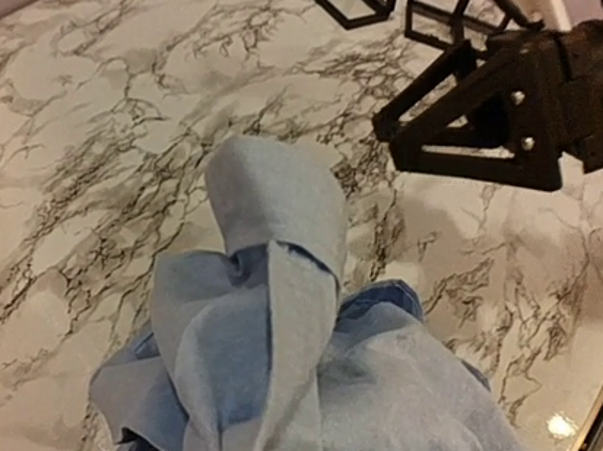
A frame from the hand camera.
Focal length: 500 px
In camera coordinates, the spot at pixel (98,35) has a depth of 0.465 m.
The camera is separated from the spot at pixel (587,365) by 0.391 m.
The actual distance between the spot at pixel (98,35) and the spot at pixel (492,280) is close to 0.453 m.
The 3D distance between the spot at pixel (110,219) and the spot at pixel (564,301) comes to 0.404 m.
In the depth comparison of the spot at pixel (564,301) and the spot at pixel (600,200), the closer one is the spot at pixel (564,301).
